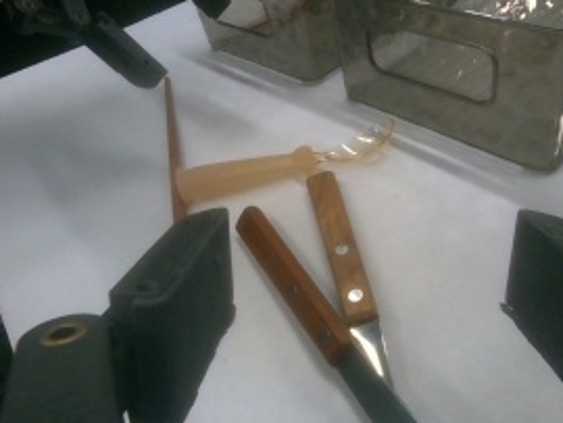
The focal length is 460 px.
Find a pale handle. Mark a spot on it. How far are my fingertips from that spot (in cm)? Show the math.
Where the fingertips would meet: at (364, 232), depth ≈ 11.2 cm
Pale handle: at (213, 180), depth ≈ 26.0 cm
Ahead = object depth - fingertip depth = 26.0 - 11.2 = 14.8 cm
Right of the fingertips ≈ -7.5 cm
Down from the fingertips ≈ -2.1 cm
Straight-line distance = sqrt(ahead^2 + right^2 + down^2) = sqrt(14.8^2 + (-7.5)^2 + (-2.1)^2) = 16.7 cm
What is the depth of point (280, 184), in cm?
26.3
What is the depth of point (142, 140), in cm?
32.5
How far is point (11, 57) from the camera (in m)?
1.00
